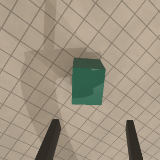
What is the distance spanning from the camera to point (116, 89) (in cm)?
28.2

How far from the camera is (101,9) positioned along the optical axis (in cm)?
23.7

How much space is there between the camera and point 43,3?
9.26 inches

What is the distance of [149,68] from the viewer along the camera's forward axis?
0.27 m

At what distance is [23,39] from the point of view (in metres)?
0.25

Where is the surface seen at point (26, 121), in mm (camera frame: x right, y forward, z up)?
(-99, 303, -78)

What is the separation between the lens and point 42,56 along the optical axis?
0.26 meters

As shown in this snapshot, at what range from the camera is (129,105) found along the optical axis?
29.4 centimetres

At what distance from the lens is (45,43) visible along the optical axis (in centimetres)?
25.4

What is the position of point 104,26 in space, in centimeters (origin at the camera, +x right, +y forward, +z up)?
(4.0, 24.4, 8.5)

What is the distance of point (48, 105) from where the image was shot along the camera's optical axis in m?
0.29
